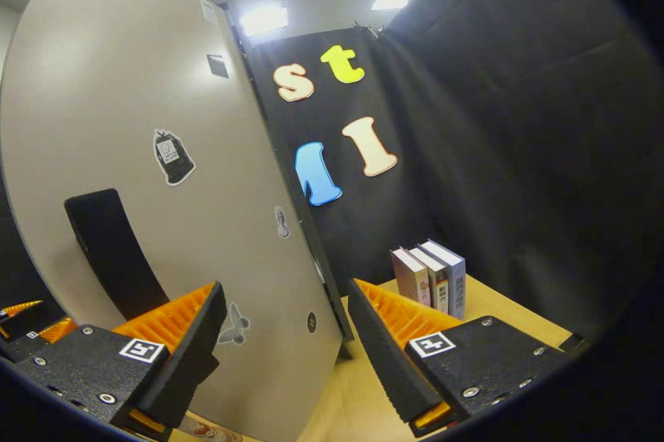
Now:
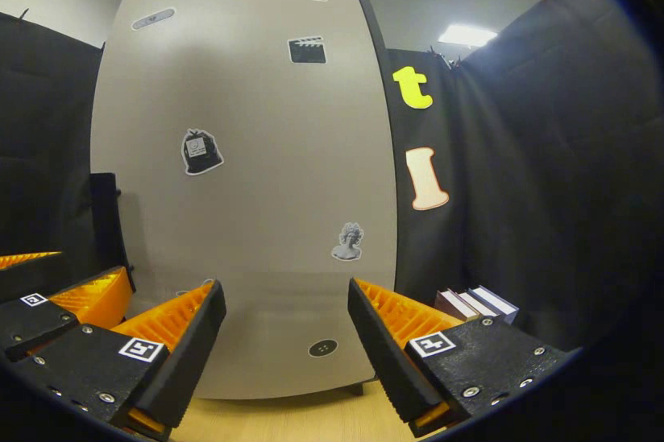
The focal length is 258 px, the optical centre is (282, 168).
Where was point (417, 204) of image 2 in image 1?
[368, 171]
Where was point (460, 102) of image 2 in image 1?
[391, 67]
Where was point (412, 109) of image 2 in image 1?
[346, 84]
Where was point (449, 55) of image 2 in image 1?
[374, 25]
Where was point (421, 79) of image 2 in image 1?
[350, 54]
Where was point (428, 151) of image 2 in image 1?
[368, 120]
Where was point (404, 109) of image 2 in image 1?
[338, 86]
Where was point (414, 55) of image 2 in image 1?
[340, 33]
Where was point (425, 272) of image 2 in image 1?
[392, 232]
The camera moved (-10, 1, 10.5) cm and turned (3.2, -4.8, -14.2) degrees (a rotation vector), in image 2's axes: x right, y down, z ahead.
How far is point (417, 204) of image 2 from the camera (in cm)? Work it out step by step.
Match in image 1: (368, 171)
Lens distortion: too large to triangulate
Depth ≈ 88.9 cm
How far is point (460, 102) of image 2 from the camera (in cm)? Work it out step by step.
Match in image 1: (391, 67)
Lens distortion: too large to triangulate
Depth ≈ 97.5 cm
